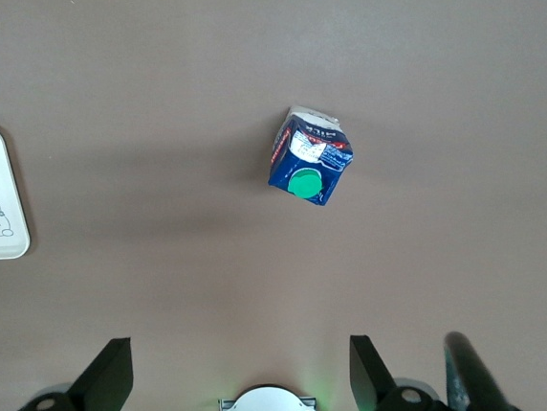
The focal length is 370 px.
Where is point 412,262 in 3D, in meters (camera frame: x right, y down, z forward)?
(0.235, 0.095, 0.629)

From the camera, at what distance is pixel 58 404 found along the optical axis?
0.332ft

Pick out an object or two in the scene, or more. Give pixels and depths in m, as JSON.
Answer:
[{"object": "milk", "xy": [309, 158], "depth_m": 0.363}]

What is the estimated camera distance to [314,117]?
46.9cm

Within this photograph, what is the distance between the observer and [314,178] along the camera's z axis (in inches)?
14.63

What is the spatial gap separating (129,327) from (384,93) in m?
0.580

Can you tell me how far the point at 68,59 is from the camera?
52.1 centimetres

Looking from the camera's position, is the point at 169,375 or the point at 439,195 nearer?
the point at 439,195

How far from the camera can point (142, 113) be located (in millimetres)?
546

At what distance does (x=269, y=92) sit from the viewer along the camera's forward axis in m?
0.542

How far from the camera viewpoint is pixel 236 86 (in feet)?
1.767

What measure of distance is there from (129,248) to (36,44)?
0.329 m

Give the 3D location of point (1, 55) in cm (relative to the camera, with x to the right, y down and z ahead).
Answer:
(-38.9, -21.5, 51.6)

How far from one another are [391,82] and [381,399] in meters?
0.509

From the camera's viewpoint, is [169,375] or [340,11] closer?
[340,11]

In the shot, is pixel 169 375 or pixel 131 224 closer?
pixel 131 224

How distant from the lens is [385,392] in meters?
0.114

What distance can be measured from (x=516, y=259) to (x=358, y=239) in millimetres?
276
